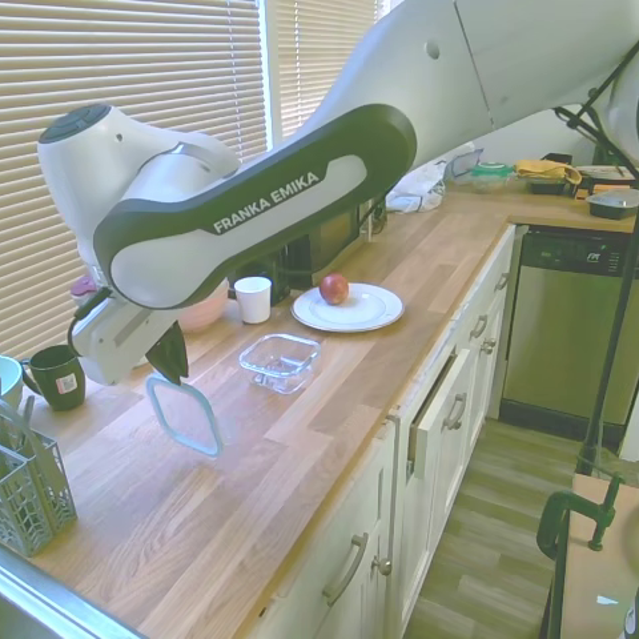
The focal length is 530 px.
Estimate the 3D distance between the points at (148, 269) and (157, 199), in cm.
5.4
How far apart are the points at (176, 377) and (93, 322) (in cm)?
17.3
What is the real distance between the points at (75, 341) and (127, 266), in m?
0.17
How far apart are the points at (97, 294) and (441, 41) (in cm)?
37.9
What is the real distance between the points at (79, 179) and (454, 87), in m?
0.30
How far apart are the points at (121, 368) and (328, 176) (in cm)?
33.2
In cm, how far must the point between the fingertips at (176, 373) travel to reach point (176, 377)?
1.7
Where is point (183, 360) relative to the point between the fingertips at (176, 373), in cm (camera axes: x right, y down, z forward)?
1.1, -1.9, -1.4
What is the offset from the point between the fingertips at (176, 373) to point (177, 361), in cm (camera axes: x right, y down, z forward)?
0.6, -1.7, -2.0
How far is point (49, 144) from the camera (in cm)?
43.7
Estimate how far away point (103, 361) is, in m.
0.54
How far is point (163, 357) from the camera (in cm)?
64.0
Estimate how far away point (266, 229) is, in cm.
37.8
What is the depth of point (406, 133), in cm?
34.2
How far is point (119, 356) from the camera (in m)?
0.56
